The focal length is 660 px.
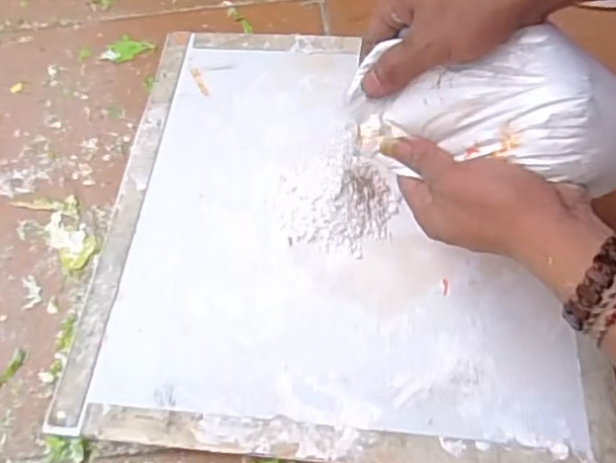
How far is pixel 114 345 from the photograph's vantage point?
1.503 feet

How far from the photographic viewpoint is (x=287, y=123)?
544mm

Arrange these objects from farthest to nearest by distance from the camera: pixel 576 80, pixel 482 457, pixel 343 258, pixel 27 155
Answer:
pixel 27 155 → pixel 343 258 → pixel 482 457 → pixel 576 80

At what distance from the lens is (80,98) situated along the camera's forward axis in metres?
0.575

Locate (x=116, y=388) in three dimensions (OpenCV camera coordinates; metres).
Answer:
(-0.124, 0.100, 0.444)

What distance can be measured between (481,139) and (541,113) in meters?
0.036

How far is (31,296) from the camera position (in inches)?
19.17

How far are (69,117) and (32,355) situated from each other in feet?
0.688

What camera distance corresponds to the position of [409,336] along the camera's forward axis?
1.476 ft

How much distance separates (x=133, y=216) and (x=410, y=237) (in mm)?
210

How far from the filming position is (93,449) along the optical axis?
436 mm

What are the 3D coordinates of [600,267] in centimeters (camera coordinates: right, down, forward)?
(14.2, 1.6, 32.5)

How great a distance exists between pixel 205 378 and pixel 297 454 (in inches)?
3.00

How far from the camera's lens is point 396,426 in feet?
1.389

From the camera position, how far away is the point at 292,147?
0.530 metres

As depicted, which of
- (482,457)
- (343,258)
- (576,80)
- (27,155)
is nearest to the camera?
(576,80)

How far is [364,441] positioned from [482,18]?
258mm

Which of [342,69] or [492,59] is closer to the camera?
[492,59]

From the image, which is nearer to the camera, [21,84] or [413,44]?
[413,44]

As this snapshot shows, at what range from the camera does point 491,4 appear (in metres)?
0.331

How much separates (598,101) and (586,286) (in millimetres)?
102

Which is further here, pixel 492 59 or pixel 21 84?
pixel 21 84

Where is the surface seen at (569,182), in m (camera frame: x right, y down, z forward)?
(0.144, -0.028, 0.363)
